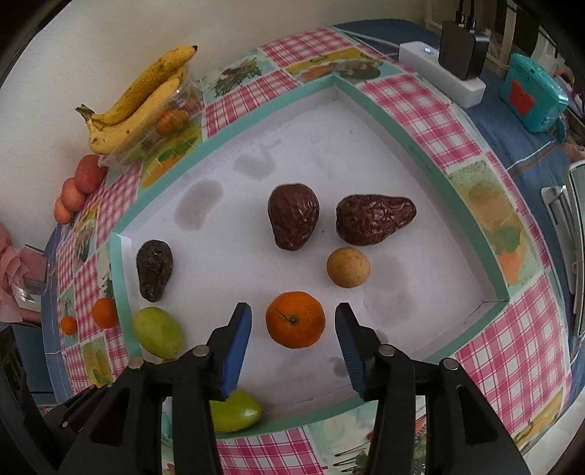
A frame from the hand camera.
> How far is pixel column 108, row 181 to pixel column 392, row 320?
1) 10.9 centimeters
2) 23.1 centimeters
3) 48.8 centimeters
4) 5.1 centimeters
3)
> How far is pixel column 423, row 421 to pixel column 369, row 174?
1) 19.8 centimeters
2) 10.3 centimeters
1)
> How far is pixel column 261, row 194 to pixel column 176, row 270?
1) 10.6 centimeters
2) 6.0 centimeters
1)
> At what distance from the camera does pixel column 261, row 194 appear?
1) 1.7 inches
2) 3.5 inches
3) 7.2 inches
3)
